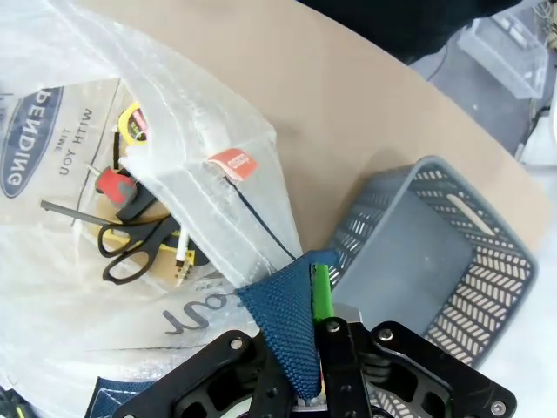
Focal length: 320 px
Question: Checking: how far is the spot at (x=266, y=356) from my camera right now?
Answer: 3.7 in

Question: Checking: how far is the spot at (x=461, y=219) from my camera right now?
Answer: 13.6 in

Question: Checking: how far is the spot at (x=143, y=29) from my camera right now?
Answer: 13.4 in

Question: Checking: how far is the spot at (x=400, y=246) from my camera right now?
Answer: 15.7 in

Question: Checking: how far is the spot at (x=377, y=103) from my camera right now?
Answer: 14.9 in

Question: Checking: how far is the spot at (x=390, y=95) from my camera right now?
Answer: 14.9 in

